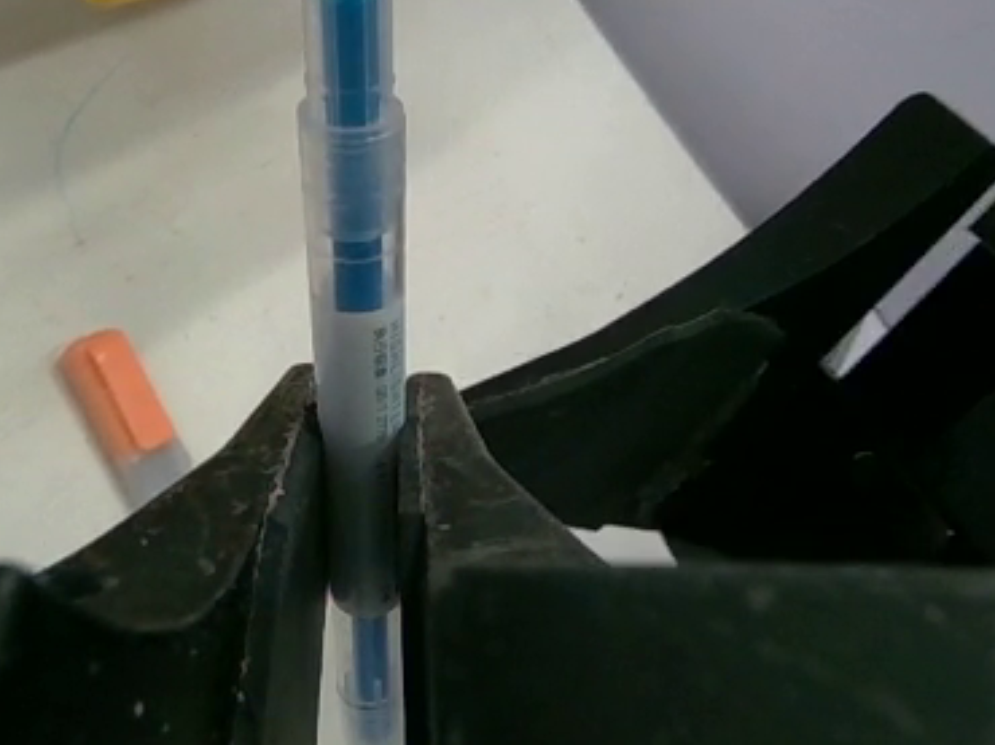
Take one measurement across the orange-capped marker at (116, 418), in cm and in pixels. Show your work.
Actual size ≈ 2.4 cm
Edges: (91, 431), (156, 399)
Apparent size = √((156 - 91)² + (431 - 399)²) = 72 px
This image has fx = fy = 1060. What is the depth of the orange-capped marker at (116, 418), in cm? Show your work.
Depth = focal length · actual size / apparent size = 1060 · 2.4 / 72 = 35.3 cm
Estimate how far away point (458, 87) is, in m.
0.56
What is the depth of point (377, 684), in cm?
14.2
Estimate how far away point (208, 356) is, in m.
0.40
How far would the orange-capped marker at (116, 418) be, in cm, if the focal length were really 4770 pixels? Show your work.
Depth = focal length · actual size / apparent size = 4770 · 2.4 / 72 = 159.0 cm
